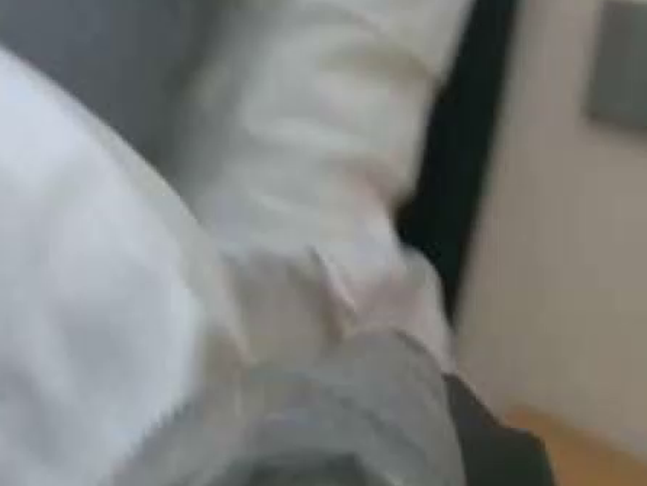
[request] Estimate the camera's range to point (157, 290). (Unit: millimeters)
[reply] Roughly 268 mm.
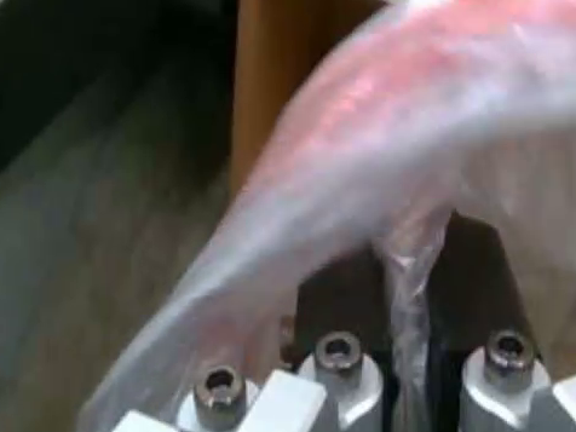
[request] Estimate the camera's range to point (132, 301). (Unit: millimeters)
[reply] Roughly 613 mm.
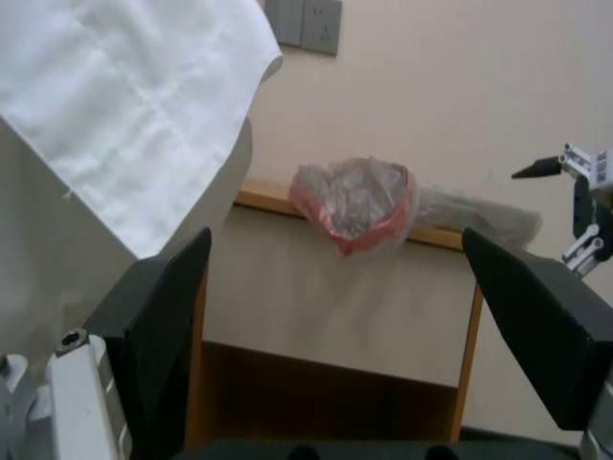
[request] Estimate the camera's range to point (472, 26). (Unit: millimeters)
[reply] Roughly 706 mm.
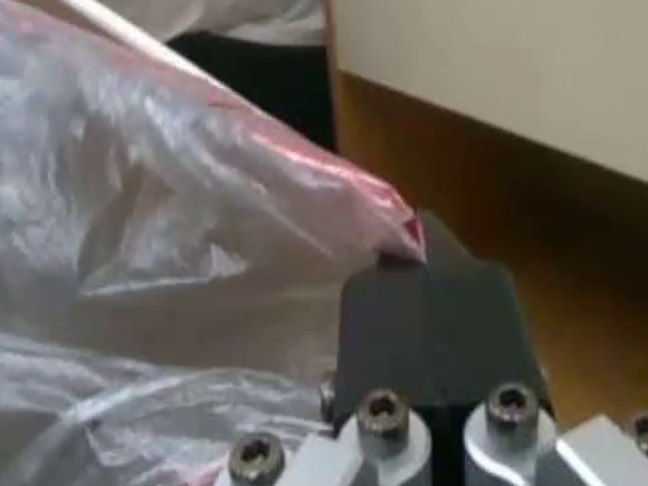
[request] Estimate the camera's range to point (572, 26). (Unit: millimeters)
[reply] Roughly 360 mm.
